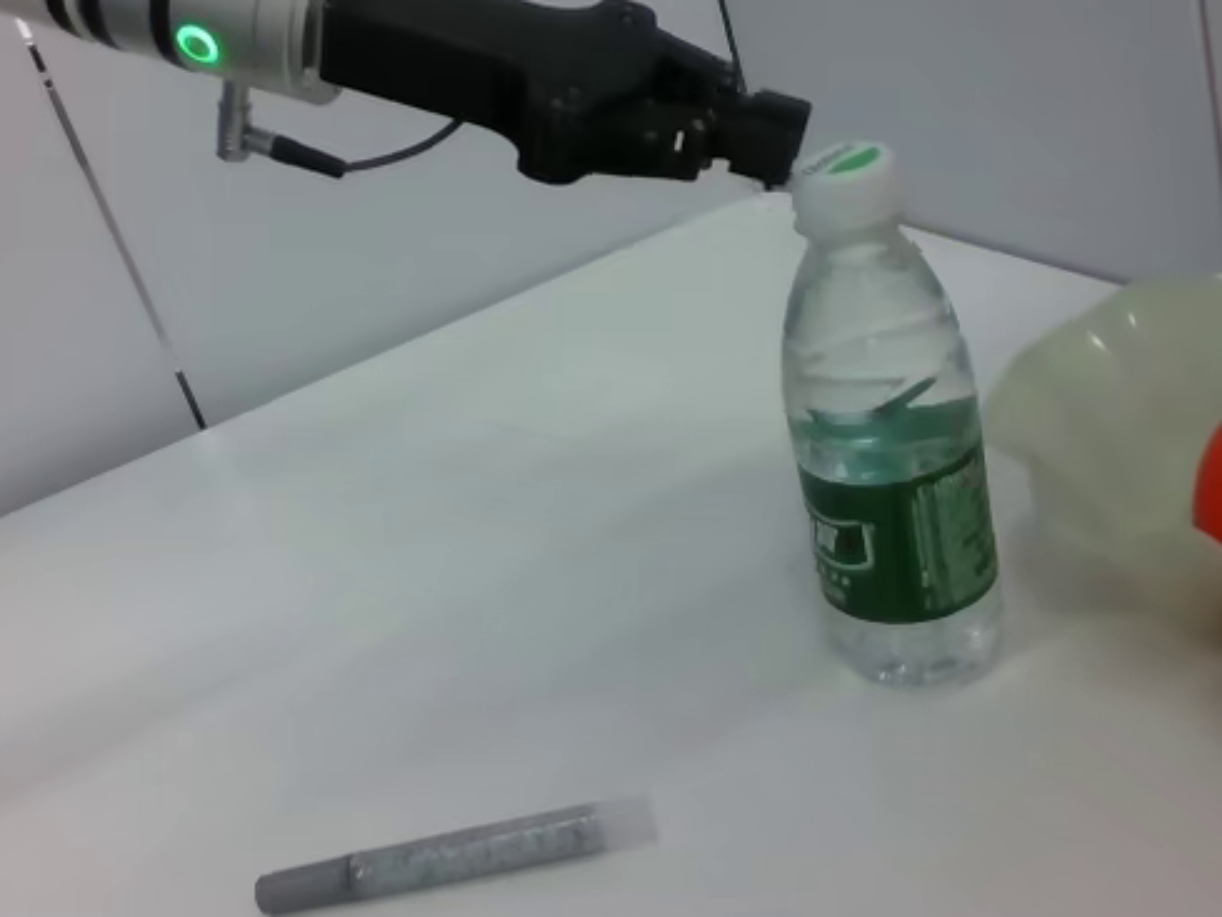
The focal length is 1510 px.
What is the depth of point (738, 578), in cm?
59.5
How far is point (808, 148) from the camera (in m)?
0.944
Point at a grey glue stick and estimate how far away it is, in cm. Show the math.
Pixel: (456, 850)
Endpoints: (256, 899), (650, 818)
Size in pixels = √((650 - 256)² + (899 - 818)²) = 402 px
Real size ≈ 12.9 cm
Depth = focal length · real size / size in pixels = 1510 · 12.9 / 402 = 48.5 cm
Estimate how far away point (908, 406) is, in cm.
46.8
